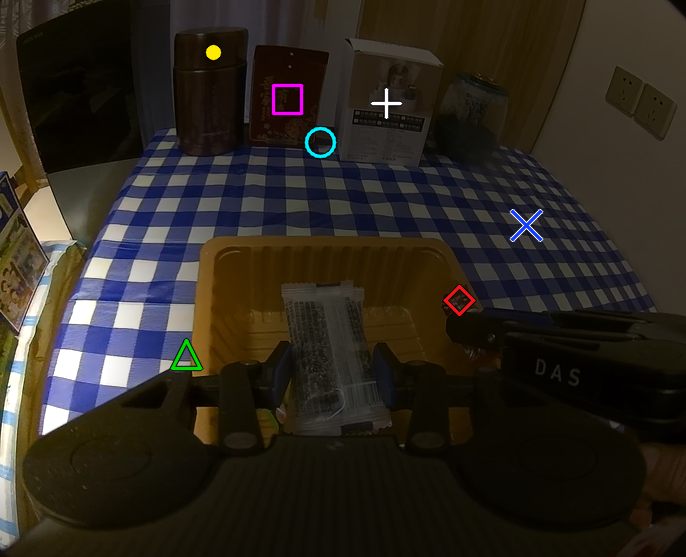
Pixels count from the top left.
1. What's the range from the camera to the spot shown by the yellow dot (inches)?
approximately 13.5 inches
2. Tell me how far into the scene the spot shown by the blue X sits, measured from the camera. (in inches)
approximately 17.2 inches
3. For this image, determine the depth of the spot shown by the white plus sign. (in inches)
approximately 16.4 inches
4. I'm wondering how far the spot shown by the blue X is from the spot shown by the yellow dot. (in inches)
approximately 21.0 inches
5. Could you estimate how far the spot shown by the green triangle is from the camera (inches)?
approximately 9.3 inches
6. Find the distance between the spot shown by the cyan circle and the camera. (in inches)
approximately 20.3 inches
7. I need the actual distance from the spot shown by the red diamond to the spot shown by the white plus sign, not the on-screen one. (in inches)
approximately 13.7 inches
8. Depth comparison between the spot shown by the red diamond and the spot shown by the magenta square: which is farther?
the spot shown by the magenta square
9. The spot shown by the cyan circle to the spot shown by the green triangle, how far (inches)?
approximately 16.3 inches
